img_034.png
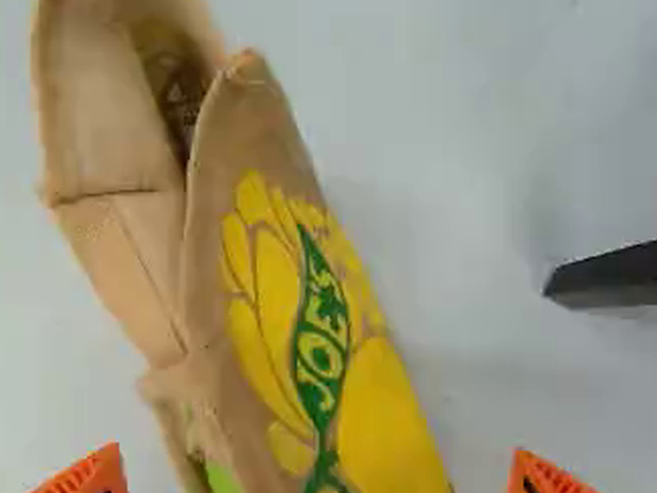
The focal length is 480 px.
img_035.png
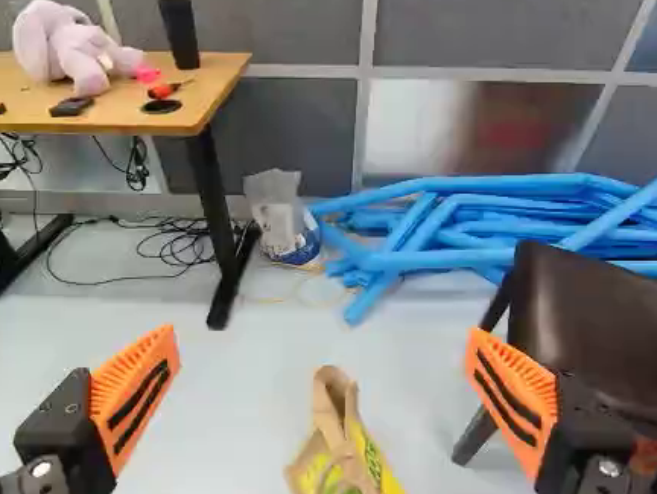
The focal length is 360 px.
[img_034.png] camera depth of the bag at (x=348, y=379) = 30.7 centimetres.
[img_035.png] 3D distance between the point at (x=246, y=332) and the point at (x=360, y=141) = 80.6 centimetres.
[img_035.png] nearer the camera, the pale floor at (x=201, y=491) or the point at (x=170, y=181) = The pale floor at (x=201, y=491).
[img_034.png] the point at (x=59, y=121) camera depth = 20.7 centimetres.
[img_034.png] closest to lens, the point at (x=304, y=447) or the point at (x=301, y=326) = The point at (x=304, y=447).
